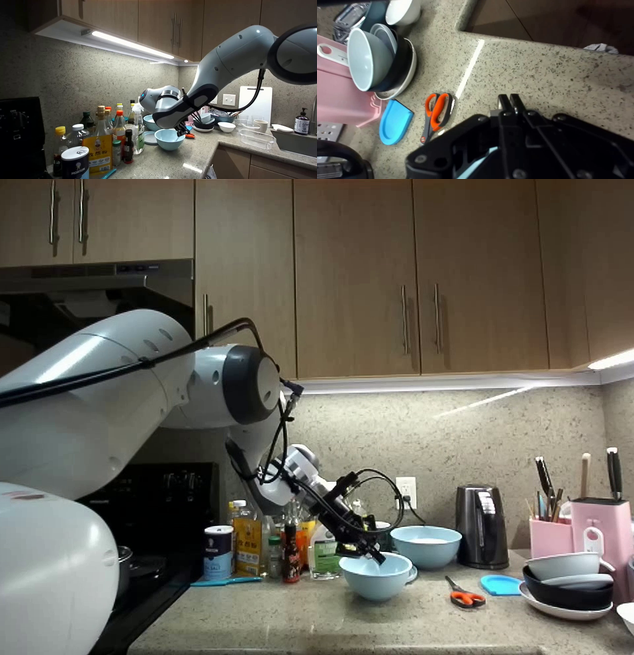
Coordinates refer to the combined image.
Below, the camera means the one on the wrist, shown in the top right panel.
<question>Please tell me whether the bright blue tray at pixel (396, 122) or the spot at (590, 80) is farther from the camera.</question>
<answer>the bright blue tray at pixel (396, 122)</answer>
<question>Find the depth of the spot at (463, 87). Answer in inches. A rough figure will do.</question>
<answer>roughly 15 in</answer>
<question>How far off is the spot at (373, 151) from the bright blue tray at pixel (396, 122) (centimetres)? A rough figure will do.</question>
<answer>roughly 11 cm</answer>
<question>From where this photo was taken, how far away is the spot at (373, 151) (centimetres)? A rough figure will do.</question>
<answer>roughly 49 cm</answer>
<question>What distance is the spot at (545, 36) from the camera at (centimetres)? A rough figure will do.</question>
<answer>roughly 87 cm</answer>
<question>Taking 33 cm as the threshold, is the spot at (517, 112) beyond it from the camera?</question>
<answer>nope</answer>
